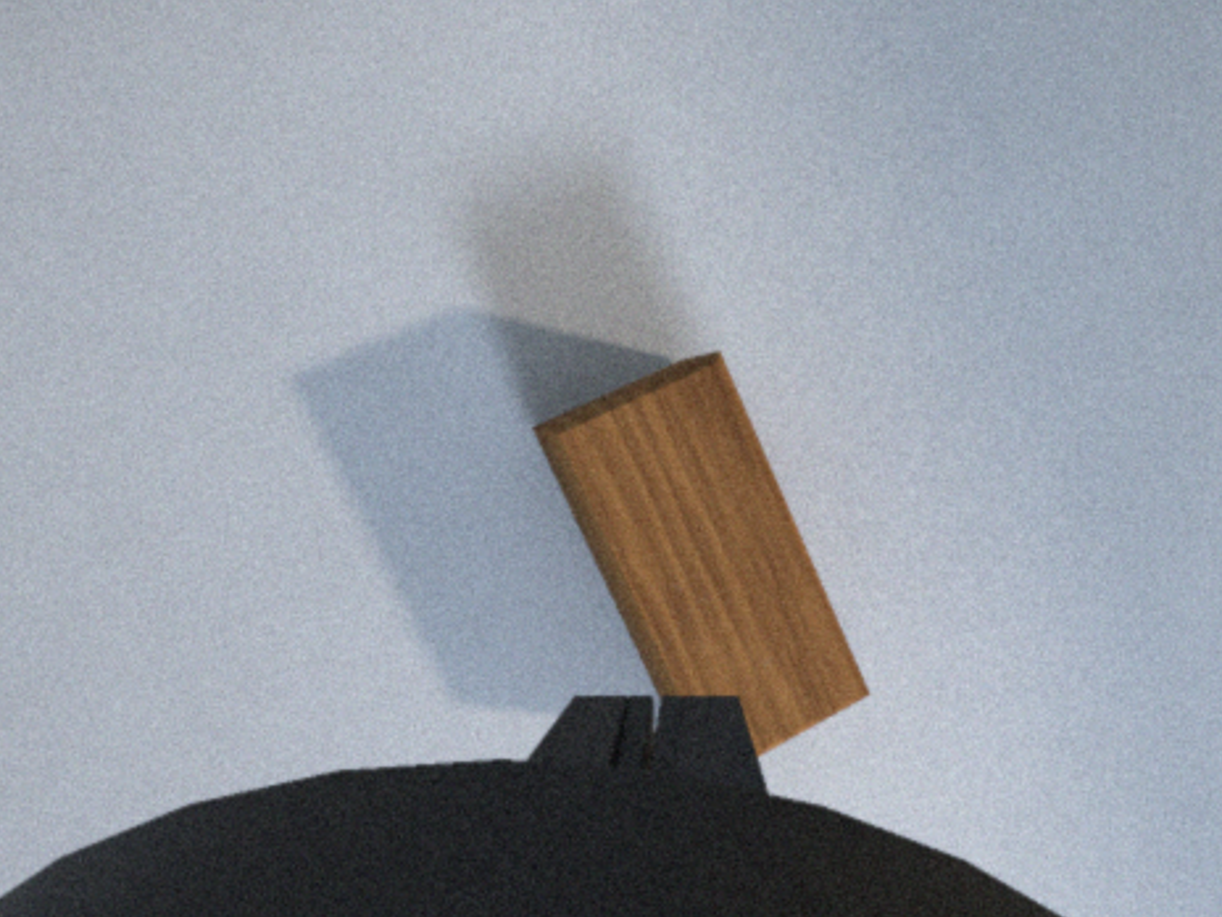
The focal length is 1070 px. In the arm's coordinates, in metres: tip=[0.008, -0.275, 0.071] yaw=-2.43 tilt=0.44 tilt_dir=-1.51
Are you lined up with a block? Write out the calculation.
Block: pixel (704, 549)
Spot straight below the gripper: (566, 577)
Offset right in the image: about 0.018 m
Offset up in the image: about 0.008 m
Image right, in the arm's axes = (cos(yaw), sin(yaw)) = (cos(-2.43), sin(-2.43)) = (-0.757, -0.653)
Image up, in the arm's axes = (-sin(yaw), cos(yaw)) = (0.653, -0.757)
Move = offset right * image right + offset up * image up = 0.018 * (-0.757, -0.653) + 0.008 * (0.653, -0.757) = (-0.008, -0.018) m
New position = tip + move = (0.008, -0.275) + (-0.008, -0.018) = (0.000, -0.293) m
Distance to move = sqrt((-0.008)^2 + (-0.018)^2) = 0.01970 m
Lined up (within 0.02 m)? 0.01970 < 0.02, so yes
